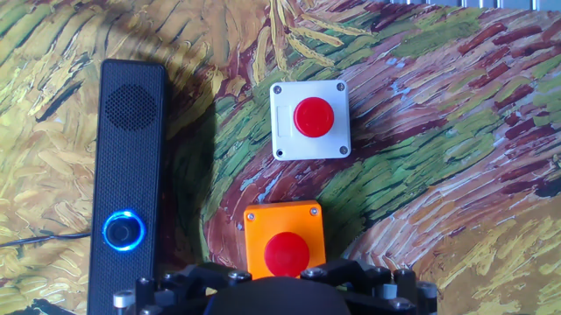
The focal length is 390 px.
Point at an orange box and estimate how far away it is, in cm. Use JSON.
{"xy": [283, 245], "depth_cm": 33.7}
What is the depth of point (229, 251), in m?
0.42
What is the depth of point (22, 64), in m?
0.42
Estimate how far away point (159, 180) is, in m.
0.37
